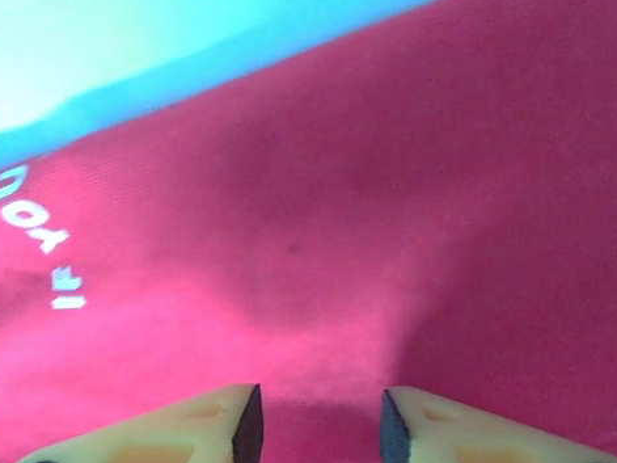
The point at (21, 155) lies at roughly 104 millimeters from the camera.
Measured from the camera, the point at (243, 353) is 106 millimeters away.
As the crow flies, the point at (243, 353) to the point at (415, 113) is 62 millimeters.
Seen from the camera, the point at (75, 269) lies at a depth of 103 millimeters.
Looking through the camera, the point at (415, 113) is about 69 millimeters away.
The range from the camera to the point at (244, 413) is 79 millimeters.
